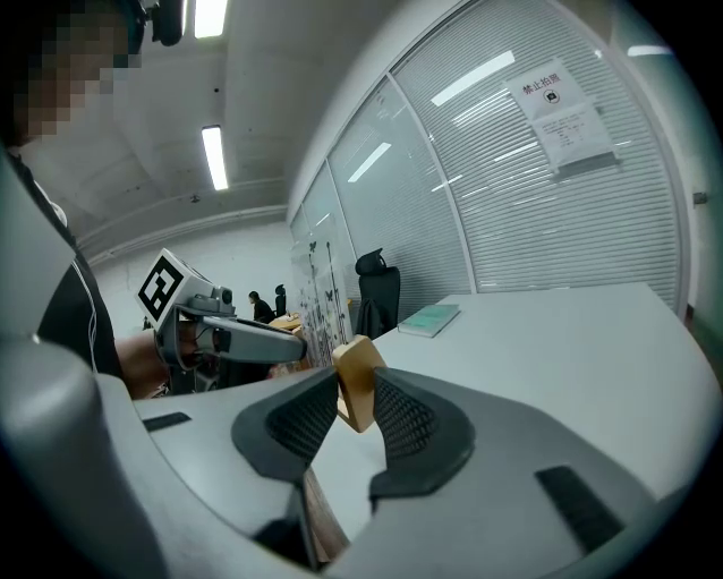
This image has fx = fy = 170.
distance camera the surface at (265, 195)
(Unit: cm) Reply in plain English.

Maybe 317cm.

So how far is the surface at (265, 195) from the surface at (388, 194)? (Unit: cm) Reply in plain English.

approx 329cm

I want to know how far the surface at (431, 286) is from the surface at (274, 150). (Unit: cm) Reply in plain English.

My estimate is 352cm.

